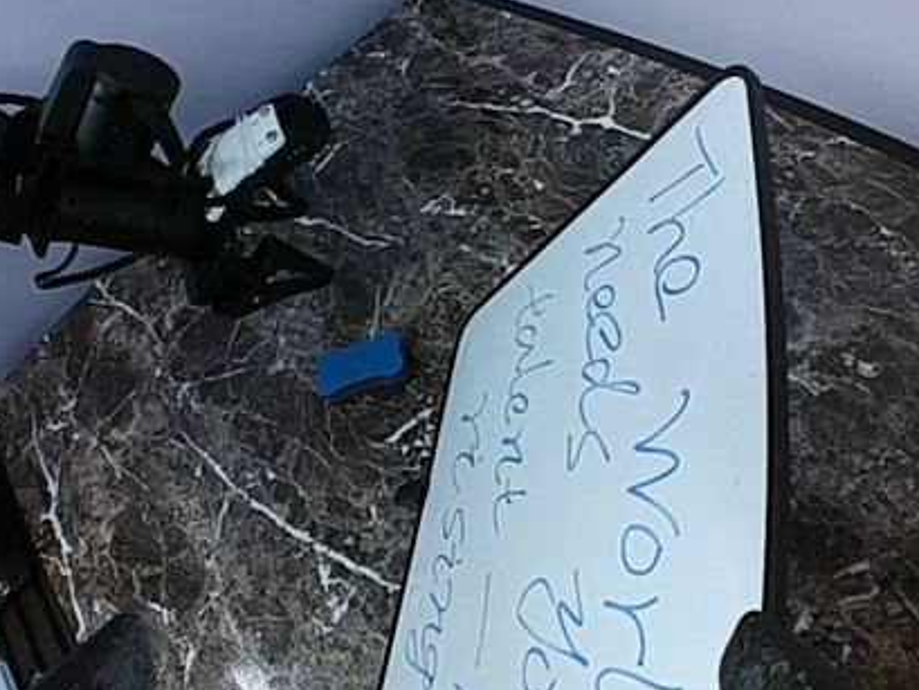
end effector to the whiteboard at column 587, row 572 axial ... 0.135 m
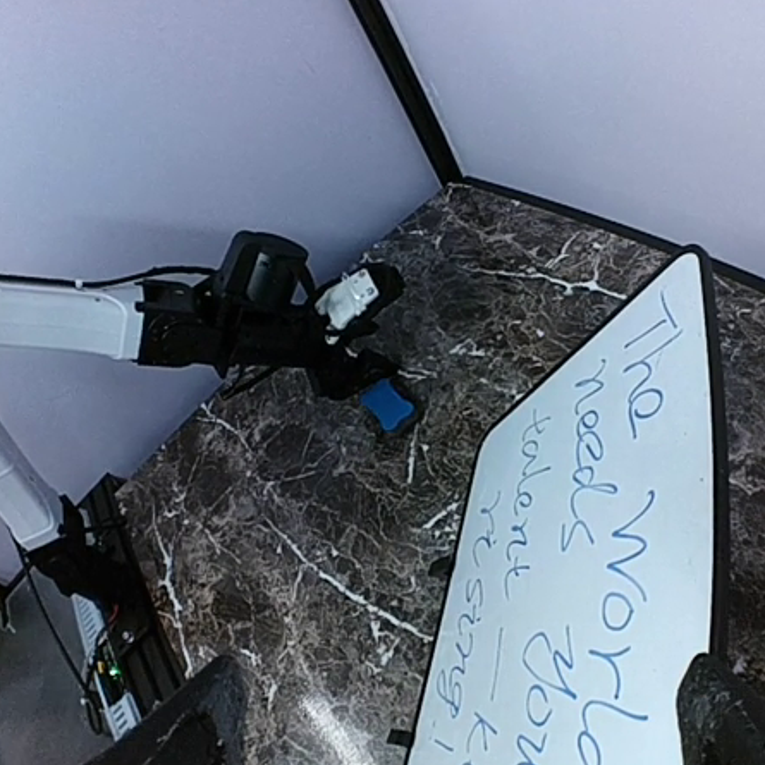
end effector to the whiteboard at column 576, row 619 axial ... 0.139 m
